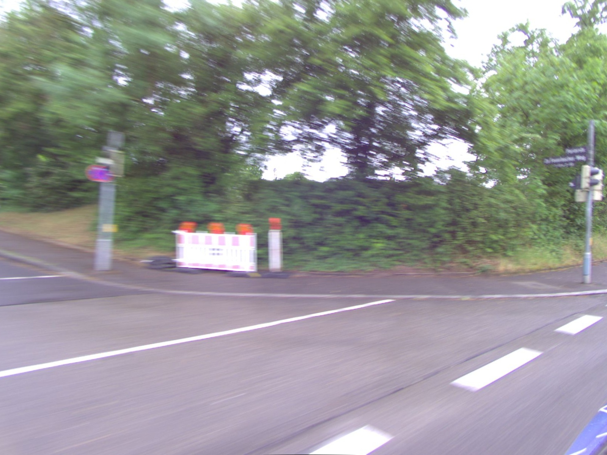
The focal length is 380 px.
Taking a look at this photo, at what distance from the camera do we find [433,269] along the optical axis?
398 inches

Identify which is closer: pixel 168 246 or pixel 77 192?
pixel 168 246

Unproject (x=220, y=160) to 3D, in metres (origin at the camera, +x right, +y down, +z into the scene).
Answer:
(-2.73, -2.10, 12.39)

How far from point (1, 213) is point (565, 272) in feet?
76.9

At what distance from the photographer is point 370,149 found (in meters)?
11.4

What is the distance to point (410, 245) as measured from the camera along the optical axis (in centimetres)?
1029

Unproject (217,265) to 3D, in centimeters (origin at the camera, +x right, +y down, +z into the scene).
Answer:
(-231, 98, 1013)

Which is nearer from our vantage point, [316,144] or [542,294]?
[542,294]

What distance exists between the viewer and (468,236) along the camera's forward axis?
10472 mm

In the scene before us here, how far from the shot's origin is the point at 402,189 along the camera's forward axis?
1091 centimetres

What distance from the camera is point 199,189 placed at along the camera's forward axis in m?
11.7

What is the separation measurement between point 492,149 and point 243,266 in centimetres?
754

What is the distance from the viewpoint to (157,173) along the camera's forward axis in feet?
45.6

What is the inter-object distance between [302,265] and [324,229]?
114cm

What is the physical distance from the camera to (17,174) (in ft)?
59.6

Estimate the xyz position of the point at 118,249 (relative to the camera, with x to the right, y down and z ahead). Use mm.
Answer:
(-5976, 693, 12301)

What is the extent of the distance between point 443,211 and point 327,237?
10.7 feet

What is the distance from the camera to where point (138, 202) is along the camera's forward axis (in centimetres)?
1249

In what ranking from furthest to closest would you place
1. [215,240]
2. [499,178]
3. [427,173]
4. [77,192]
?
[77,192], [499,178], [427,173], [215,240]

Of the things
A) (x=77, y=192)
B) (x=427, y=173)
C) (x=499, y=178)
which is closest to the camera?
(x=427, y=173)

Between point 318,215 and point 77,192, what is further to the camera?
point 77,192

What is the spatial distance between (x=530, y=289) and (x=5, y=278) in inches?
463

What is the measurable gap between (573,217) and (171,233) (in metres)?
16.7
